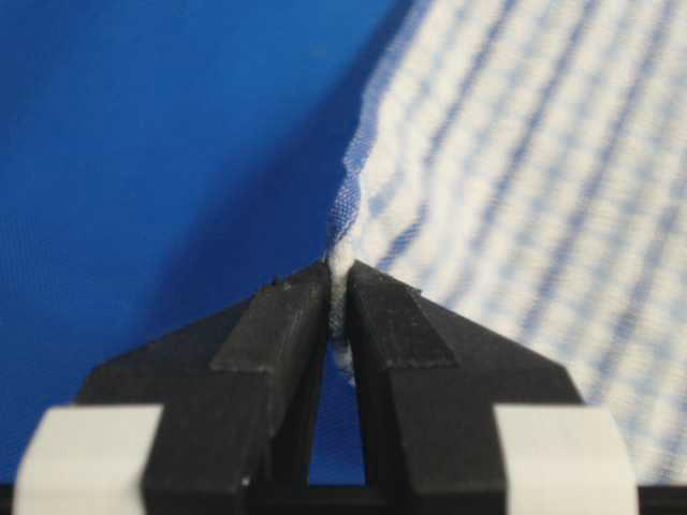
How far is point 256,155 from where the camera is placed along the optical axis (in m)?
0.221

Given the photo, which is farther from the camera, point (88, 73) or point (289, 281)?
point (88, 73)

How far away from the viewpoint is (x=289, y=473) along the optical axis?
4.73 inches

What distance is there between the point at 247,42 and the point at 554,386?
0.599 feet

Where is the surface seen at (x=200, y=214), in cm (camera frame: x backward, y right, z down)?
(-21.3, -4.1, -1.2)

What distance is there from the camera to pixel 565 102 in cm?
22.2

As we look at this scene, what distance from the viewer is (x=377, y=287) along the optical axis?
0.134 meters

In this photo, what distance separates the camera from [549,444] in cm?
7.5

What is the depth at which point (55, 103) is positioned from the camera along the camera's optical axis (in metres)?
0.226

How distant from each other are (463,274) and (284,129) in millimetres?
75

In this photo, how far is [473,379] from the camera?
0.091 m

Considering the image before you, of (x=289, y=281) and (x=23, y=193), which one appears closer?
(x=289, y=281)

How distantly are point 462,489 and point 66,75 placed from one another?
20.6 cm

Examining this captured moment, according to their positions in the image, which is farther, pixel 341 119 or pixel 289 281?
pixel 341 119

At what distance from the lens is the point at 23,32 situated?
0.234 m

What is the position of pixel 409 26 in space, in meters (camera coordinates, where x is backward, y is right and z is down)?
(-0.231, 0.026, -0.077)

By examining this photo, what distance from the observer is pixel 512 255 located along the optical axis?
206 millimetres

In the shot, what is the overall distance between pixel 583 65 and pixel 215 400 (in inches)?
7.42

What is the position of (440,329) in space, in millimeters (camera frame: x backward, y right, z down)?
(-109, 17, 12)

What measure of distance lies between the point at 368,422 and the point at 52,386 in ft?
0.374

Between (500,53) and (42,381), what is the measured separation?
0.177 m
